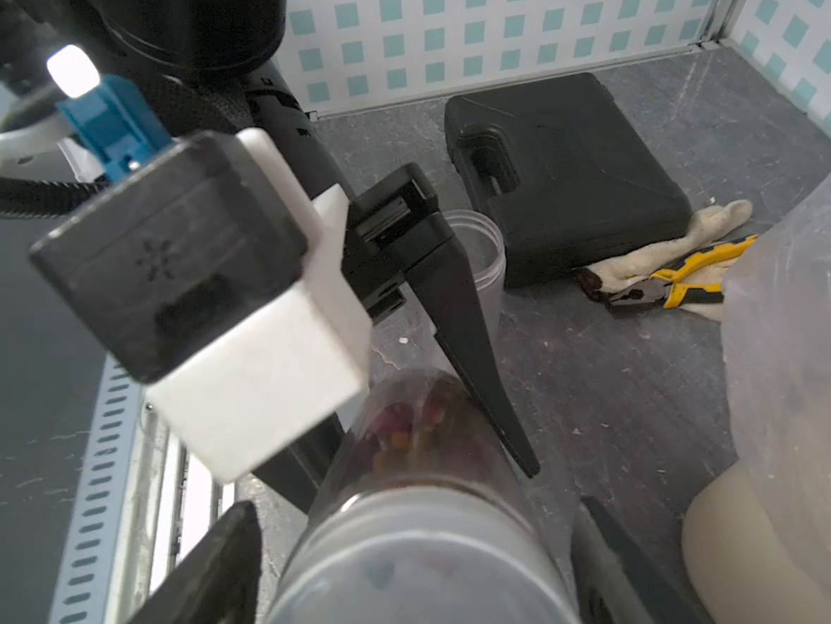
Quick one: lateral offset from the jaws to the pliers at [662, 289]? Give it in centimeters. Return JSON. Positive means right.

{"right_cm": 22.4}

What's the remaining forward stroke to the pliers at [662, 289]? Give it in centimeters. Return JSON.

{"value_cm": 32.7}

